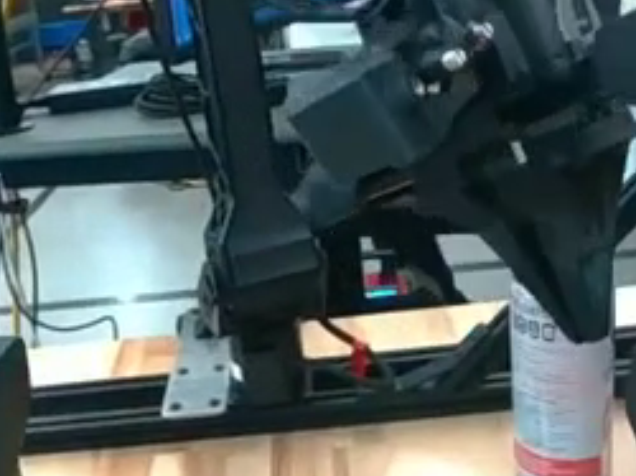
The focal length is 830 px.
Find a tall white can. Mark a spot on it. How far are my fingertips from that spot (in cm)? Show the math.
Where the fingertips would meet: pixel (333, 375), depth ≈ 11.0 cm
Tall white can: pixel (558, 367), depth ≈ 46.2 cm
Forward = object depth - fingertip depth = 46.2 - 11.0 = 35.2 cm
Right of the fingertips ≈ 16.0 cm
Down from the fingertips ≈ 5.7 cm
Distance = sqrt(forward^2 + right^2 + down^2) = sqrt(35.2^2 + 16.0^2 + 5.7^2) = 39.1 cm
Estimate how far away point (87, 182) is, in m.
1.015
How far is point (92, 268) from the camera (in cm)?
328.0
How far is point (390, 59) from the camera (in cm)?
25.1
